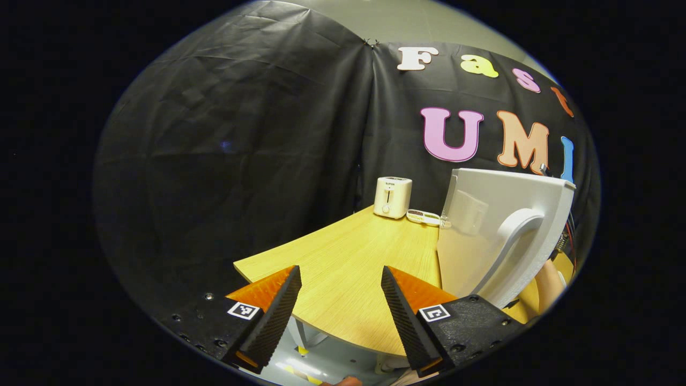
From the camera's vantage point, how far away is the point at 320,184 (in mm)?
644

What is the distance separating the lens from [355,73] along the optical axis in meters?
0.679

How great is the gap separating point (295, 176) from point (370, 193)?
0.456 metres

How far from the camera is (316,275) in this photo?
242 mm

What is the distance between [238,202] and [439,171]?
806 millimetres

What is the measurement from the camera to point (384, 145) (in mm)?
819

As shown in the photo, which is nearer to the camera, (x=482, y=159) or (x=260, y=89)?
(x=260, y=89)

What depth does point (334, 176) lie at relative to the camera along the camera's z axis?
733 millimetres

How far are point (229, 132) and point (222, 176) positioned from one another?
125 millimetres

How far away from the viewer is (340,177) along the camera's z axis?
29.86 inches

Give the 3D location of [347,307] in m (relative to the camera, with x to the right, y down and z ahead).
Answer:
(0.007, 0.165, 0.180)

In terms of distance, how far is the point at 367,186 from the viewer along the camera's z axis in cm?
86.7

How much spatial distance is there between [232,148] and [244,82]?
0.221m

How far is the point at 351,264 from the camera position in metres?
0.293

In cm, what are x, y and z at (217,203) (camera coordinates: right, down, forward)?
(-31.0, 2.2, 34.5)

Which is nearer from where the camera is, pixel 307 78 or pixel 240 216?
pixel 240 216

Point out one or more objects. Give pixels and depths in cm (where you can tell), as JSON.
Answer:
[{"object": "boxy cream toaster", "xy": [393, 197], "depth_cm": 58.3}, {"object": "small flat oval tray", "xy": [422, 216], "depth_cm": 62.4}, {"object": "microwave oven door", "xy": [504, 236]}, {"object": "table", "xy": [353, 268], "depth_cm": 27.8}]

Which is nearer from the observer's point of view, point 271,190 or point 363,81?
point 271,190
